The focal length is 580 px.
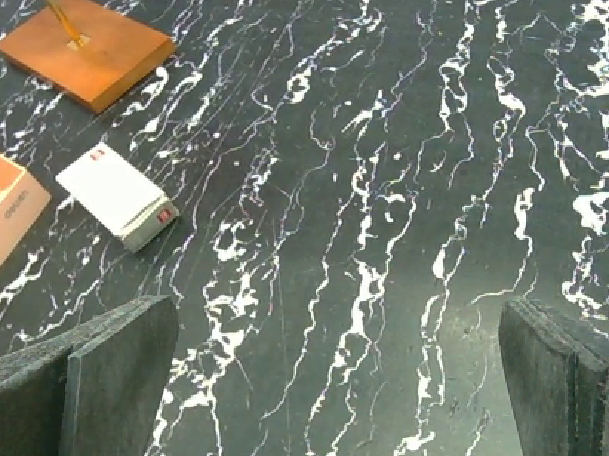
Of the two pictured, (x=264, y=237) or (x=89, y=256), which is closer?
(x=264, y=237)

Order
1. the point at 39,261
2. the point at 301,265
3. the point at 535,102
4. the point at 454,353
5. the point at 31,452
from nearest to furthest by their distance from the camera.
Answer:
the point at 31,452 → the point at 454,353 → the point at 301,265 → the point at 535,102 → the point at 39,261

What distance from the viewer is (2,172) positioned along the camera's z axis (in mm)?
587

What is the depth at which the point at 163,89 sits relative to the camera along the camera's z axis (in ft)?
2.17

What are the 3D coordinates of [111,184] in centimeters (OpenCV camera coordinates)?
(-17.1, -3.9, 54.1)

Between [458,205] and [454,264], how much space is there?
5.8cm

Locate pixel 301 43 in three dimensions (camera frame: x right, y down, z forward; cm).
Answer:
(-0.2, -20.4, 65.4)

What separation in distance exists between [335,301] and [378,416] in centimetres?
9.8

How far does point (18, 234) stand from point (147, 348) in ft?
1.64

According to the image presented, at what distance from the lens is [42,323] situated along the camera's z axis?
0.52 meters

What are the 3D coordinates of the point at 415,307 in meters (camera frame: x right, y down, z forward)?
(0.085, 0.060, 0.437)

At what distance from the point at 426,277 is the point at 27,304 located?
1.137 feet

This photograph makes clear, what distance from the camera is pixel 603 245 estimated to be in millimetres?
426

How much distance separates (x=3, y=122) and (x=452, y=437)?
1.971 feet

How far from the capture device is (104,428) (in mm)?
113

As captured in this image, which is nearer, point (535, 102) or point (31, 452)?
point (31, 452)

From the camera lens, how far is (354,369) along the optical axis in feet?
1.38

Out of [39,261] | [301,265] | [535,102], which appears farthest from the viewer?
[39,261]

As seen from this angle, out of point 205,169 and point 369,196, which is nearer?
point 369,196

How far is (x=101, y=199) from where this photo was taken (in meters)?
0.53

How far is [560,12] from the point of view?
0.59 metres

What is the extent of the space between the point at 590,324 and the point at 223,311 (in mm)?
280

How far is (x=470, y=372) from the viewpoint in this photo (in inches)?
15.65
